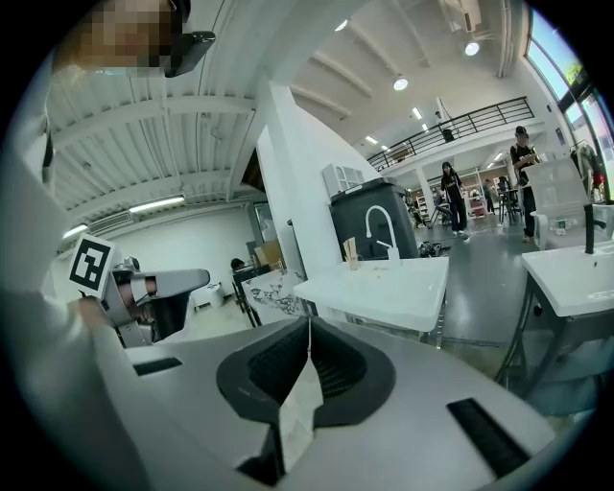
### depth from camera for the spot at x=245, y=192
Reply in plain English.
The estimated depth of the spot at x=245, y=192 from the camera is 3.65 metres.

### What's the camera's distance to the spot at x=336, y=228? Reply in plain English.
The spot at x=336, y=228 lies at roughly 1.23 metres from the camera.

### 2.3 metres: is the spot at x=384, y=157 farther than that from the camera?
yes

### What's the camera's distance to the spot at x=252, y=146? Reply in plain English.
The spot at x=252, y=146 appears at a camera distance of 1.88 metres.

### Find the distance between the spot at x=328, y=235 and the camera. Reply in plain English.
Measured from the camera, the spot at x=328, y=235 is 1.11 metres away.

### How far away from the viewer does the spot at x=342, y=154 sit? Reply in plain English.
Measured from the camera, the spot at x=342, y=154 is 2.78 metres away.

